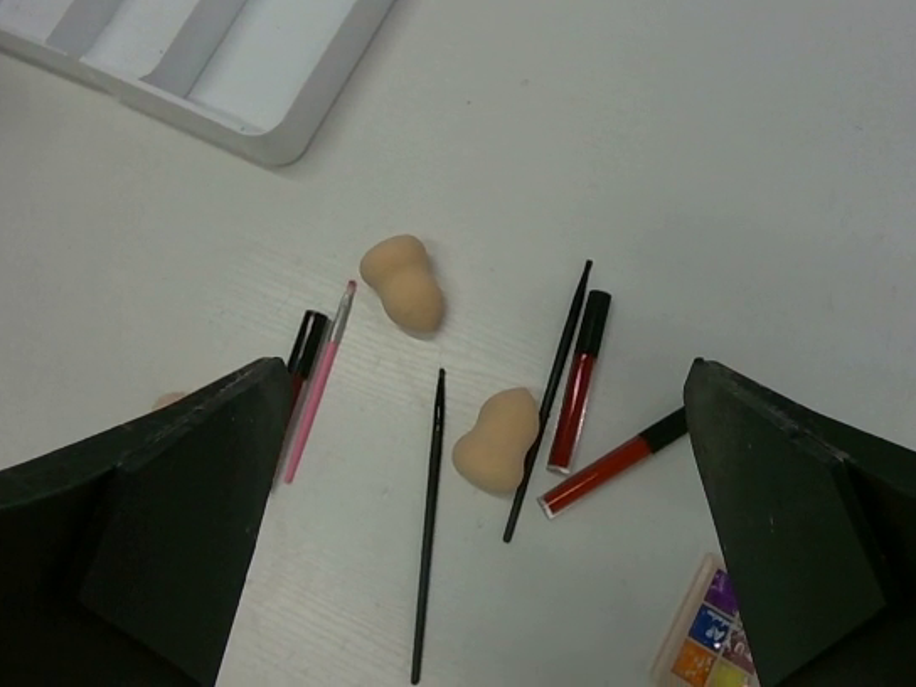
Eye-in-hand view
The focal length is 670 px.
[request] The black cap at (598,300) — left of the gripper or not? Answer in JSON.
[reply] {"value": false}
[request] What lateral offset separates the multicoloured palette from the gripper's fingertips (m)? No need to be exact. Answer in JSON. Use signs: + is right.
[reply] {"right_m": 0.11}
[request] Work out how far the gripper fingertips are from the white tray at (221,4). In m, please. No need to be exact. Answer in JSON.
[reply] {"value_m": 0.38}
